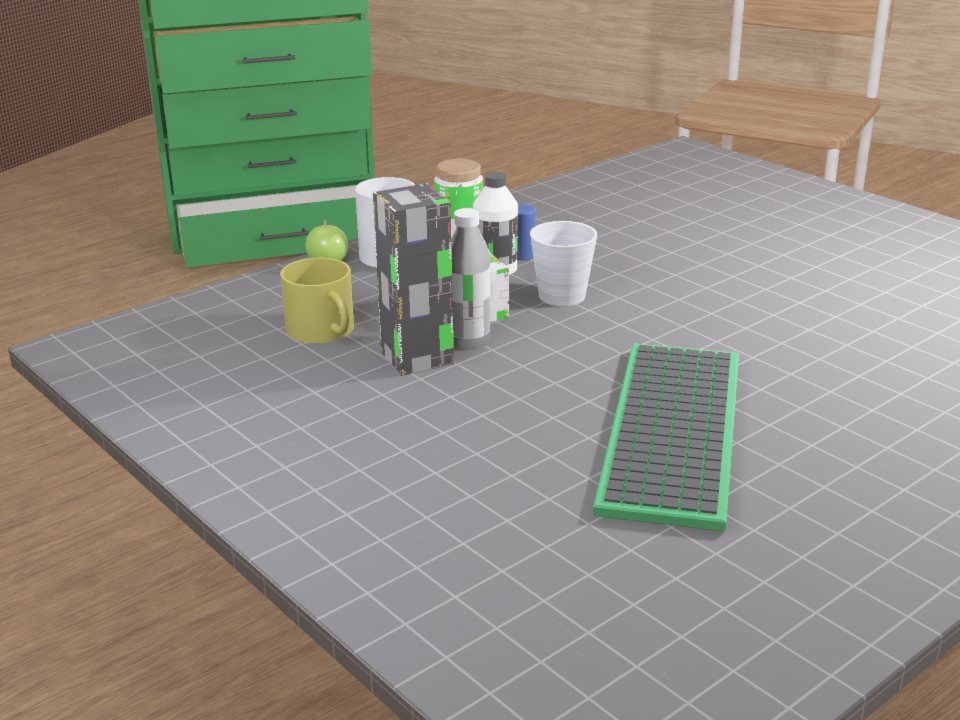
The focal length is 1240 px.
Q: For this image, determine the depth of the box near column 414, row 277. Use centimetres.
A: Approx. 144 cm
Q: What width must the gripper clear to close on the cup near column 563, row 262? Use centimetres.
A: Approx. 8 cm
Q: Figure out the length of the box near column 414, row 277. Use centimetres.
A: Approx. 22 cm
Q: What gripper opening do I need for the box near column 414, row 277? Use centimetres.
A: Approx. 9 cm
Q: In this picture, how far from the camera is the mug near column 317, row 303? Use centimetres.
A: Approx. 154 cm
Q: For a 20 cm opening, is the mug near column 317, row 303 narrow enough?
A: Yes
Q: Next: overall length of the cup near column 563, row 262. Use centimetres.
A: Approx. 12 cm
